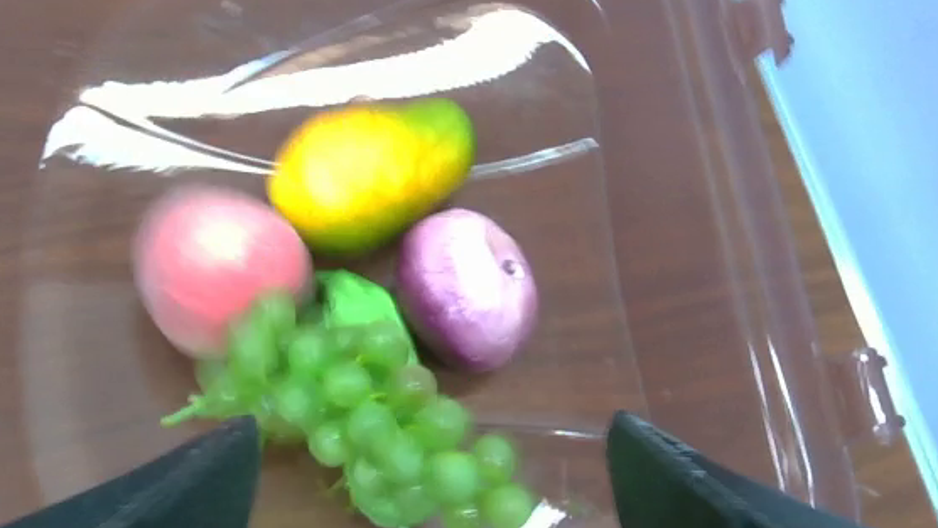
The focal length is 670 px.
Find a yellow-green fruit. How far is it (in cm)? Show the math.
Pixel: (365, 169)
Edges: (334, 110), (414, 220)
Apparent size = √((414 - 334)² + (220 - 110)²) = 136 px
True size ≈ 6.3 cm
Distance from the camera = focal length · true size / apparent size = 670 · 6.3 / 136 = 31.0 cm
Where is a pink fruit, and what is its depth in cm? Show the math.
Pixel: (218, 265)
Edges: (143, 306), (279, 215)
Apparent size = √((279 - 143)² + (306 - 215)²) = 164 px
True size ≈ 6.8 cm
Distance from the camera = focal length · true size / apparent size = 670 · 6.8 / 164 = 27.8 cm
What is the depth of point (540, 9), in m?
0.40
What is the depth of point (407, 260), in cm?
31.1
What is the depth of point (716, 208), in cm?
32.5
